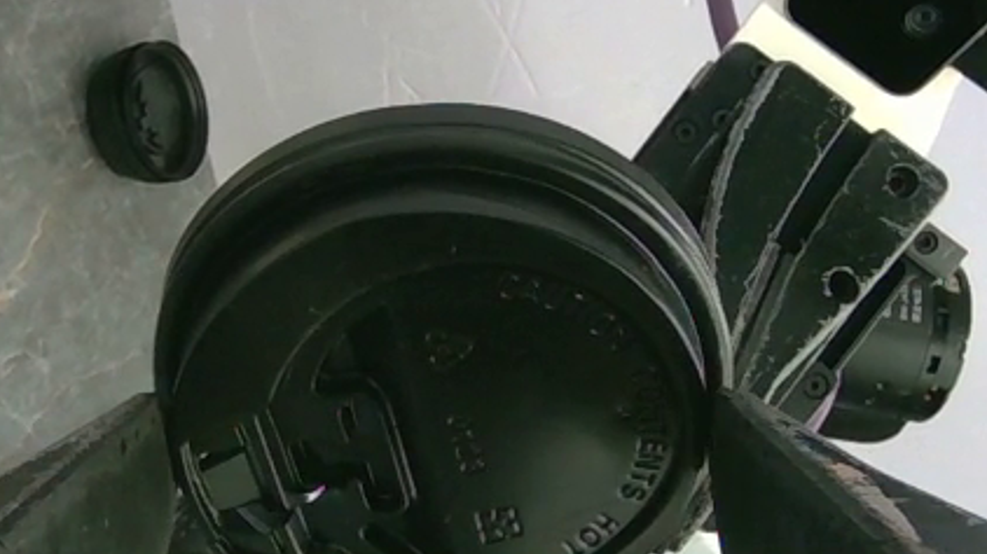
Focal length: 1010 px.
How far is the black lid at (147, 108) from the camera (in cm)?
66.6
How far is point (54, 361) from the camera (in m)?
0.601
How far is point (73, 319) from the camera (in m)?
0.619
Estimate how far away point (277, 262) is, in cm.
13.2
